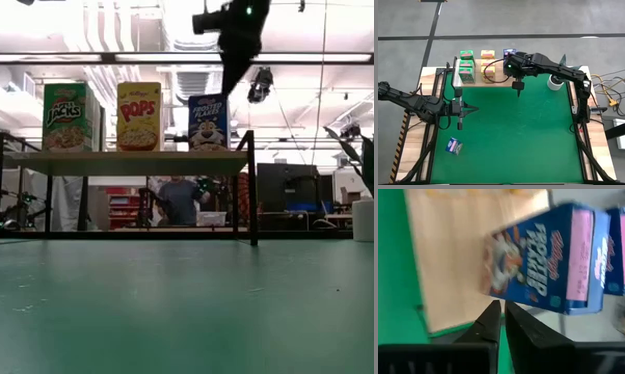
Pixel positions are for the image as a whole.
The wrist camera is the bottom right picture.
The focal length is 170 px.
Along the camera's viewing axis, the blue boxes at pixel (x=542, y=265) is 5 inches out.
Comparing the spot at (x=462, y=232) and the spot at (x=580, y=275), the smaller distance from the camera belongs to the spot at (x=580, y=275).
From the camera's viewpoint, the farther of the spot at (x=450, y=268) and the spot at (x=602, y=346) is the spot at (x=450, y=268).
